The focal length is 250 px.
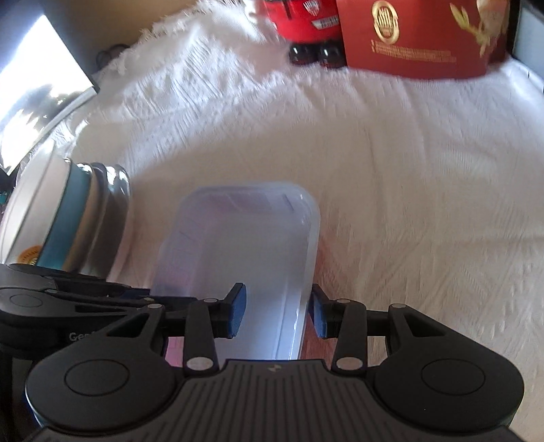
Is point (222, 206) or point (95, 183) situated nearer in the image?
point (222, 206)

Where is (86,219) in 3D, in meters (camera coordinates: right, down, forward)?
(-0.167, -0.010, 0.180)

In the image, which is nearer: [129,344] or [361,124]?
[129,344]

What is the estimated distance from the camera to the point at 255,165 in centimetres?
23.5

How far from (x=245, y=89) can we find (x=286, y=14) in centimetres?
11.2

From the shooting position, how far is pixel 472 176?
164 millimetres

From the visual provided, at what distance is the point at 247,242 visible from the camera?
170 millimetres

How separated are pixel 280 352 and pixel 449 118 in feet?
0.83

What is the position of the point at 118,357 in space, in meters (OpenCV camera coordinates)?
(-0.042, 0.034, 0.052)

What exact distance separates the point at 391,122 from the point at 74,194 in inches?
11.77

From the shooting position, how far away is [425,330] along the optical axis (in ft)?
0.23

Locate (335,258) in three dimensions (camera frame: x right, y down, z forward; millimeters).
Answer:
(44, 20, 180)

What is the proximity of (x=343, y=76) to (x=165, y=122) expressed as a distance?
24.3 cm

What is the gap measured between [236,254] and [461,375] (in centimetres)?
14.8

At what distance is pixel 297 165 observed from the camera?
220 mm

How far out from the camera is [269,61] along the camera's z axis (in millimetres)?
287

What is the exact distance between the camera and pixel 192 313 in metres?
0.08

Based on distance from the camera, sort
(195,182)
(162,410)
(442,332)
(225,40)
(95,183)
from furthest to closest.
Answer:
(225,40) → (195,182) → (95,183) → (442,332) → (162,410)

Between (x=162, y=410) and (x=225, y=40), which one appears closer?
(x=162, y=410)

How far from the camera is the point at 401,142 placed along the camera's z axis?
19.6 cm

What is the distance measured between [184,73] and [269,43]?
0.13 m

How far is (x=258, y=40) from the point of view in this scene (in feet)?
0.94

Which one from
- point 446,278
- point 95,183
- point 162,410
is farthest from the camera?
point 95,183
